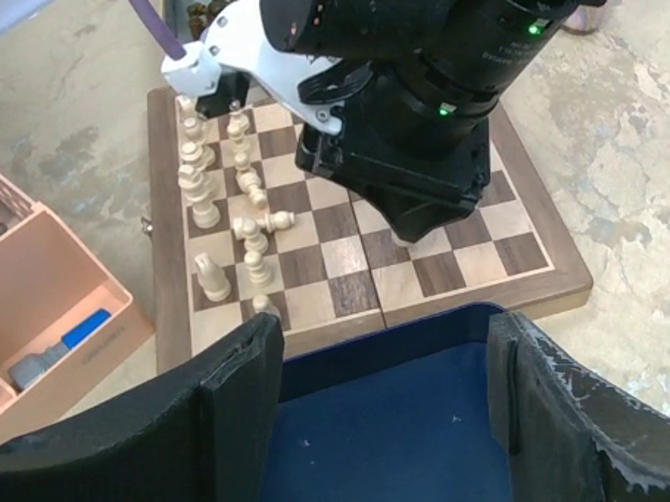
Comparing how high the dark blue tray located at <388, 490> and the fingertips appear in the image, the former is lower.
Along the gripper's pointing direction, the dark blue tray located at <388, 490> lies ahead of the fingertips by 5.0 cm.
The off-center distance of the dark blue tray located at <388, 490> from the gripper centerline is 1.4 cm to the left.
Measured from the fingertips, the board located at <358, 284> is 27.8 cm away.
